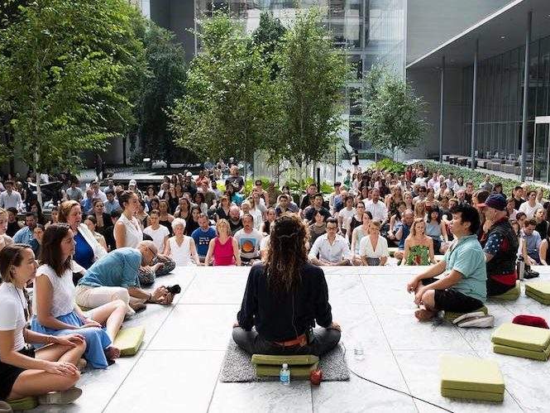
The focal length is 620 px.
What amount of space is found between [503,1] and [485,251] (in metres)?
45.1

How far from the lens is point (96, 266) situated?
24.7 feet

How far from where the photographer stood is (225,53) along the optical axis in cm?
2428

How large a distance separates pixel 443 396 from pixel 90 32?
1426cm

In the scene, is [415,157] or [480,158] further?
[415,157]

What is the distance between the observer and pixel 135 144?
54.5 metres

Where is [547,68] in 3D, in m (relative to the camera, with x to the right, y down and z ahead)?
(13.04, -6.60, 29.41)

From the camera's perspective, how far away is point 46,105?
15.8 metres

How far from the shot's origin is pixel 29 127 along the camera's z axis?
15.4 metres

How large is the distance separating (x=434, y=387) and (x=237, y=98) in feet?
63.8

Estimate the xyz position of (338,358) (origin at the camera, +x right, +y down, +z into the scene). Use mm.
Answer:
(630, 1505, 6132)

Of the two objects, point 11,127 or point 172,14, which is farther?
point 172,14

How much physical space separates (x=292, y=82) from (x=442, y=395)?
19271 millimetres

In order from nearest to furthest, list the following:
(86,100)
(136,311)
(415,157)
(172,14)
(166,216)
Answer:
(136,311), (166,216), (86,100), (415,157), (172,14)

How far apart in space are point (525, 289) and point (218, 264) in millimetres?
5128

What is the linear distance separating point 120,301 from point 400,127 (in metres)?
32.2

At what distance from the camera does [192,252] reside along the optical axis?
11.1 metres

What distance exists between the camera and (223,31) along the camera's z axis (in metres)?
24.9

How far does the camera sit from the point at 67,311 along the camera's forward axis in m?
6.15

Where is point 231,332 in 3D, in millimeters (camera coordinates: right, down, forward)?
(-471, 1379, 6828)

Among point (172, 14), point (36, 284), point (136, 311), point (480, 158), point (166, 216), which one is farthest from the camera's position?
point (172, 14)

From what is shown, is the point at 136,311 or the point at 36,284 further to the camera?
the point at 136,311

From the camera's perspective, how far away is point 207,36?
25.1 metres
